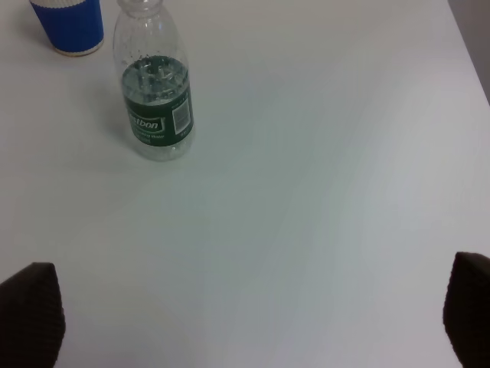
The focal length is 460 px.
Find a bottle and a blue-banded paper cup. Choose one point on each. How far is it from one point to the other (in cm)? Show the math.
Bottle: pixel (157, 100), depth ≈ 38.0 cm
Blue-banded paper cup: pixel (70, 26), depth ≈ 50.0 cm
Offset across the image ≈ 15.3 cm
Depth offset = 50.0 − 38.0 = 12.0 cm
Total distance = √(offset across the image² + depth offset²) = √(15.3² + 12.0²) = 19.4 cm
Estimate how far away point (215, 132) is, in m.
0.474
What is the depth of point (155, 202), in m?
0.420
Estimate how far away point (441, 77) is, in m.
0.533
